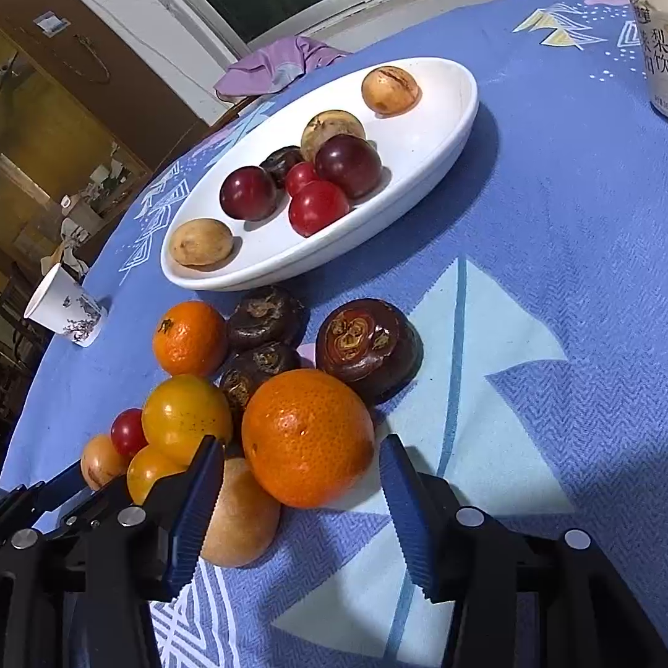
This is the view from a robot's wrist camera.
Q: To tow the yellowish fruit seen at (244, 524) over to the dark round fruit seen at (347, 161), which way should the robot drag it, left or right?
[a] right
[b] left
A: a
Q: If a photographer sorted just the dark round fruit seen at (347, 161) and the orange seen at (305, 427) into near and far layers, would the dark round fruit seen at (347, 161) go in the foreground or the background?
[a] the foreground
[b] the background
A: b
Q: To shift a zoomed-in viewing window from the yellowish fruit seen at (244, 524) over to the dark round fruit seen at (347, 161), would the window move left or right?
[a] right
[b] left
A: a
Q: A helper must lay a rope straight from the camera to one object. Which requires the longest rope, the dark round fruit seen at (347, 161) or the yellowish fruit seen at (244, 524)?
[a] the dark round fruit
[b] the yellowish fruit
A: a
